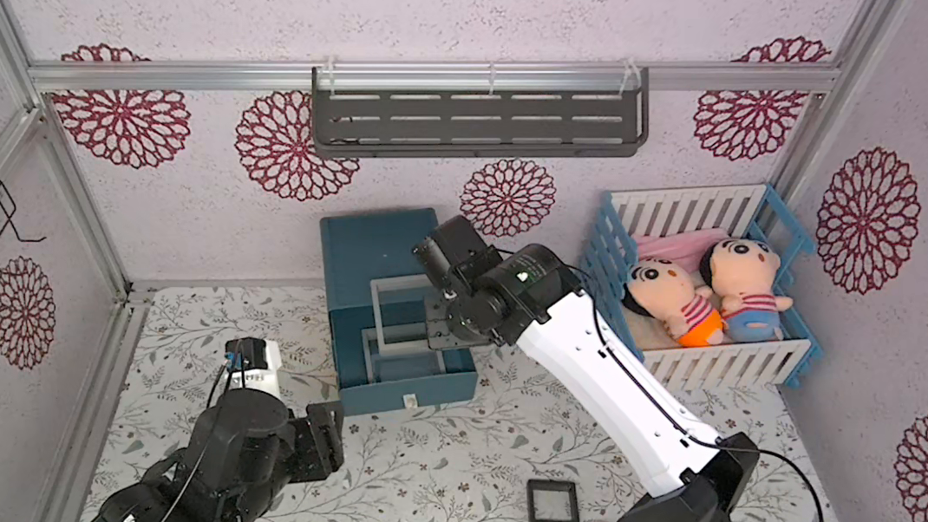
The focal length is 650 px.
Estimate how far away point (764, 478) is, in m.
0.980
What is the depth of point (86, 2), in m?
0.882
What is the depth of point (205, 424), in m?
0.475
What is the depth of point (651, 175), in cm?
111.7
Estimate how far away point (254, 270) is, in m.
1.272
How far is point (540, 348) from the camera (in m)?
0.567
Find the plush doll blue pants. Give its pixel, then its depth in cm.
(741, 271), 103.9 cm
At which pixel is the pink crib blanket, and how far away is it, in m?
(692, 246), 1.140 m
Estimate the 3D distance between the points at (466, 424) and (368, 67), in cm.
56.3
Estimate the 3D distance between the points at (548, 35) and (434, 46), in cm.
16.5
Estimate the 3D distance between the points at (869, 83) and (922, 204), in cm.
21.2
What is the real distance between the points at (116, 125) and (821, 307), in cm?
116.4
